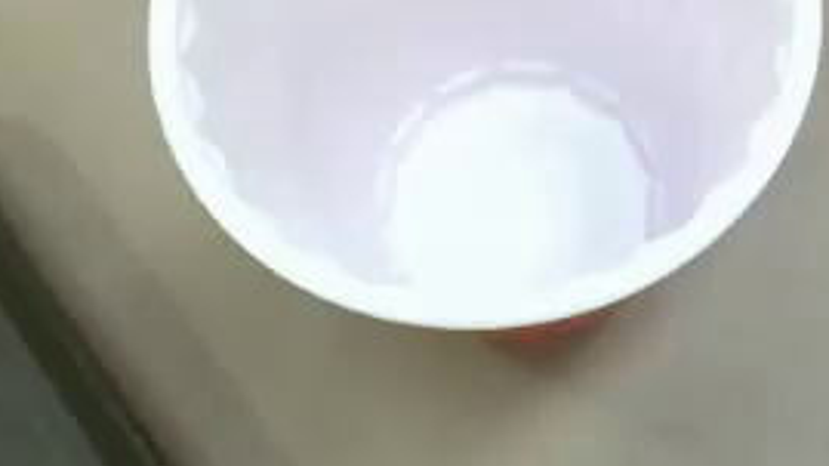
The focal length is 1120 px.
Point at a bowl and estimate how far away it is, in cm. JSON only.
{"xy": [485, 23], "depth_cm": 23.0}
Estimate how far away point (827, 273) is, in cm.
23.7
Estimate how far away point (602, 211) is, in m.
0.246
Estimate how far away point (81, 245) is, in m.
0.270
